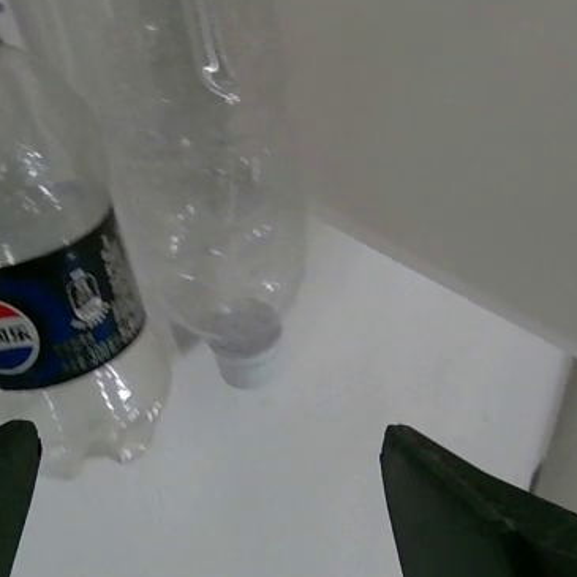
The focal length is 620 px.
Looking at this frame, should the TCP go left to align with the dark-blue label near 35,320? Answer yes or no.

Yes

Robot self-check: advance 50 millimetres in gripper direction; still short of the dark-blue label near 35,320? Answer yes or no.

No

